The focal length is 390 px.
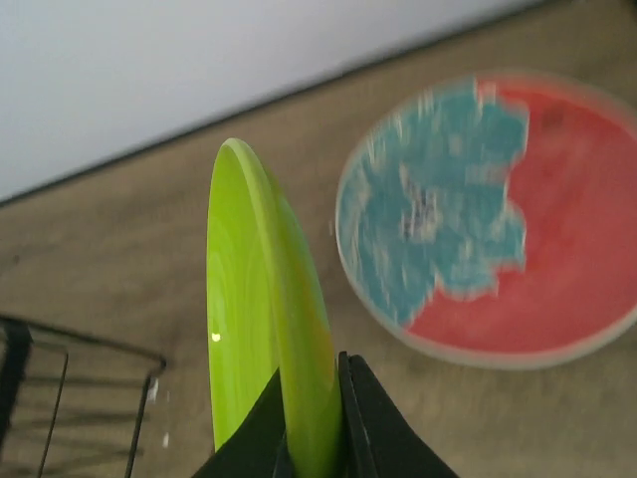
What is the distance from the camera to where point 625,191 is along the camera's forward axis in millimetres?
241

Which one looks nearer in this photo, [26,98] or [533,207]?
[533,207]

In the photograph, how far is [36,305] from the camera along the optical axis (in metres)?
0.46

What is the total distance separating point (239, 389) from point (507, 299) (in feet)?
0.59

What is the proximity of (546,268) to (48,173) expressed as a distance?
24.86 inches

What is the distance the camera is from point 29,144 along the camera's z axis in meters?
0.50

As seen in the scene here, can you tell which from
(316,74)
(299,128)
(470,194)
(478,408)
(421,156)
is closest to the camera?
(478,408)

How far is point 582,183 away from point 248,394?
25.2 cm

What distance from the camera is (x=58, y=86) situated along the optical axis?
430 mm

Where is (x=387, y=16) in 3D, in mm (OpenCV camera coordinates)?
(74, -232, 401)

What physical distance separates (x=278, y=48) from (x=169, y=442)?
405 millimetres

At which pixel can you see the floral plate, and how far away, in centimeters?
[478, 219], 28.1 centimeters

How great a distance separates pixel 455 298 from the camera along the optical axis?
0.26 m

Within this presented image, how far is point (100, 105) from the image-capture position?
0.46 metres

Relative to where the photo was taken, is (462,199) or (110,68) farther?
(110,68)

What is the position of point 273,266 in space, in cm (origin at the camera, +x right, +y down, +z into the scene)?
(-0.8, 0.5, 7.0)

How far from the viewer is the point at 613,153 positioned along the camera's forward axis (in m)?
0.25

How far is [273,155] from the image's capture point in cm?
41.4
